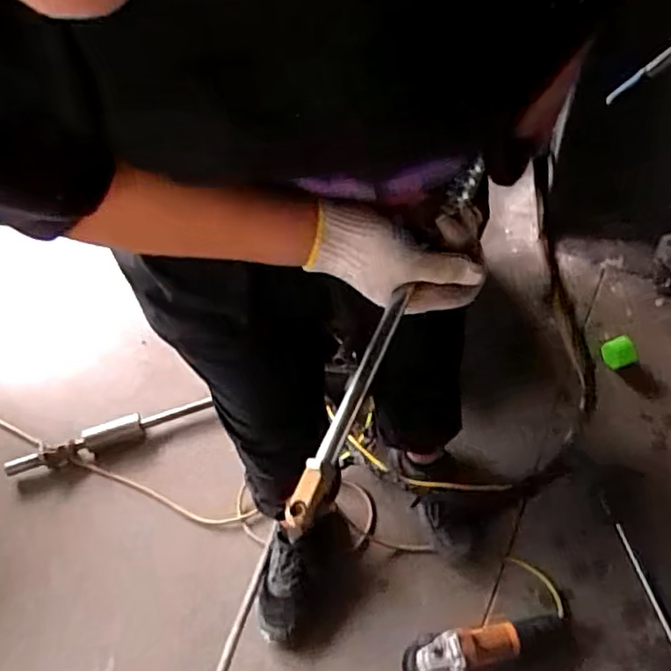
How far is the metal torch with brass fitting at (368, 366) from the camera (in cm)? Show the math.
Edges: (480, 156), (289, 540)
Actual span: about 35.6 cm
Apparent span = sqrt((480 - 289)^2 + (540 - 156)^2) = 429 px
Focal length: about 620 px
Depth = focal length * actual span / apparent span = 620 * 35.6 / 429 = 51.4 cm
